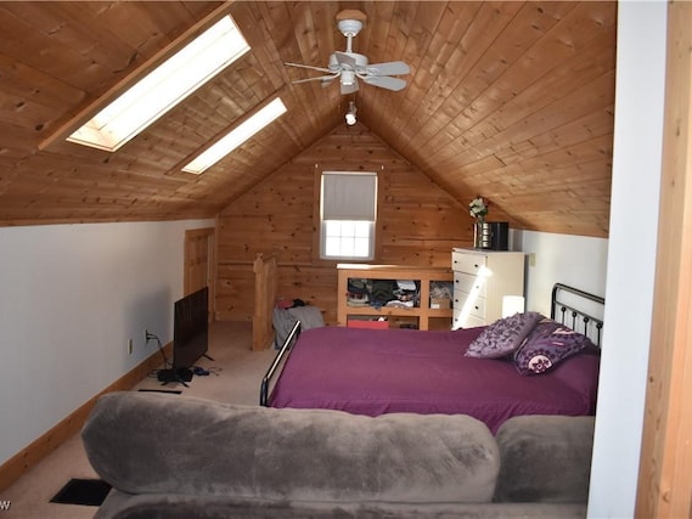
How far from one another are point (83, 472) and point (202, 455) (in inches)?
81.7

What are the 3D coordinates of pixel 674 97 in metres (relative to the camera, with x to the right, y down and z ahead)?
(0.71, -0.35, 1.17)

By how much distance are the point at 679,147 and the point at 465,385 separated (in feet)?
6.72

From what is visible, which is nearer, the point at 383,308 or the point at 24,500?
the point at 24,500

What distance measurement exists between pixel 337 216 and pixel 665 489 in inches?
244

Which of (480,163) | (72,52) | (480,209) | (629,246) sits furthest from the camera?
(480,209)

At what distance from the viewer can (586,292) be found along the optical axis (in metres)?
4.00

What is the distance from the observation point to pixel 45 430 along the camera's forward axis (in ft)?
10.9

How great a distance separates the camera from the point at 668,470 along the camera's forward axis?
120 centimetres

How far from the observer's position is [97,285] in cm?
401

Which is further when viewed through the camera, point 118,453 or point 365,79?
point 365,79

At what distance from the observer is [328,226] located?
289 inches

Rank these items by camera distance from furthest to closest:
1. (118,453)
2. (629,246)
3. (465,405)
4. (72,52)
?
1. (465,405)
2. (72,52)
3. (118,453)
4. (629,246)

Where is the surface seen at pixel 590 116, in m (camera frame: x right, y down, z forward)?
(1.12, -0.66, 2.44)

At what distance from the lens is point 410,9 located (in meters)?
2.57

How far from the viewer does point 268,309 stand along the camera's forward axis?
248 inches

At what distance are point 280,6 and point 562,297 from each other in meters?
3.30

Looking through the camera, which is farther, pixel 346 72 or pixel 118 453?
pixel 346 72

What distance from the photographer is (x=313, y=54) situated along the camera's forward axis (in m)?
3.47

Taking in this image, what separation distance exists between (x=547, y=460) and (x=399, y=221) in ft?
18.7

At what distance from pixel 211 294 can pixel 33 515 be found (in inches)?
186

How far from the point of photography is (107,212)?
4038 millimetres

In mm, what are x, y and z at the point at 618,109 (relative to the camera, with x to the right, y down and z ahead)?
(681, -374, 1341)
